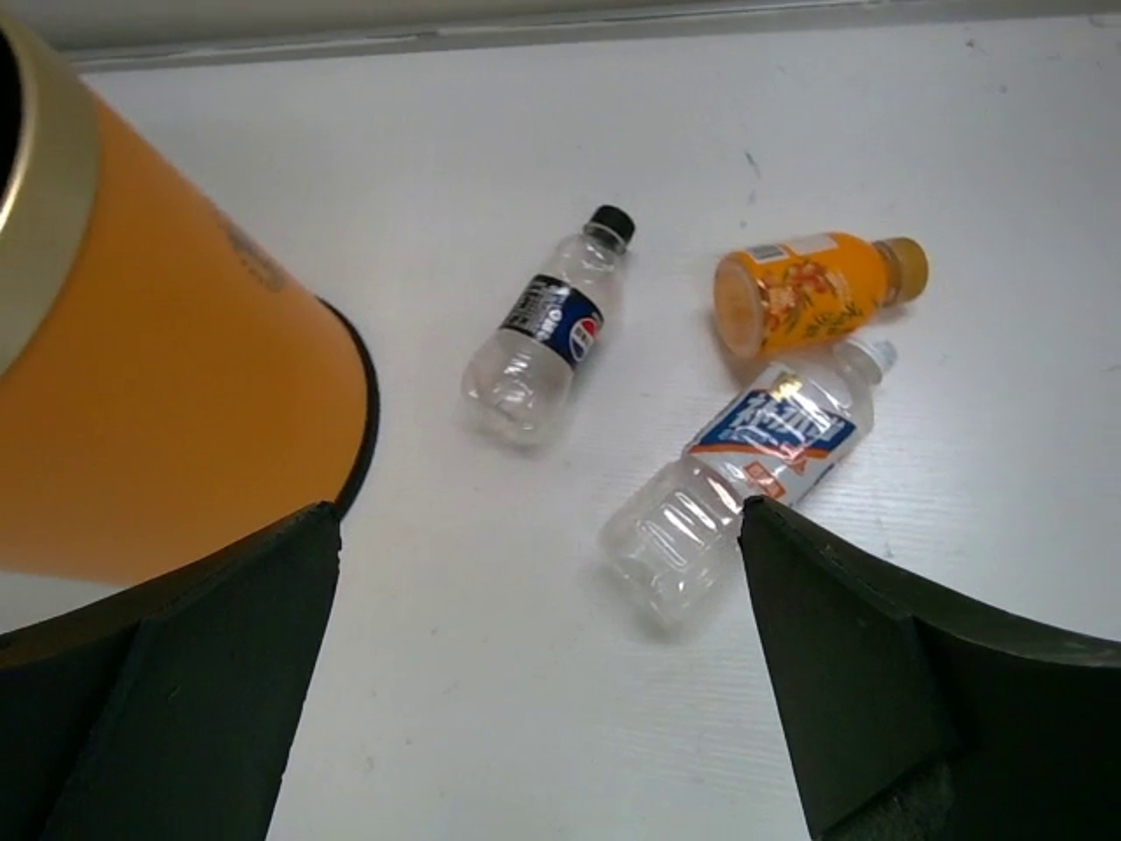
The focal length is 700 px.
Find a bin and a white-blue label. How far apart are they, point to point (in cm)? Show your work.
Bin: pixel (158, 386), depth ≈ 29.0 cm
White-blue label: pixel (745, 470), depth ≈ 35.0 cm
Offset across the image ≈ 26.6 cm
Depth offset = 35.0 - 29.0 = 6.0 cm
Total distance = sqrt(offset across the image^2 + depth offset^2) = sqrt(26.6^2 + 6.0^2) = 27.3 cm
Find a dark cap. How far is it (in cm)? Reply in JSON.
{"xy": [612, 223], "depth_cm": 44.0}
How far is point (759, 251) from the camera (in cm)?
38.3
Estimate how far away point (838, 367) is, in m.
0.370
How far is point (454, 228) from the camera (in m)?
0.508
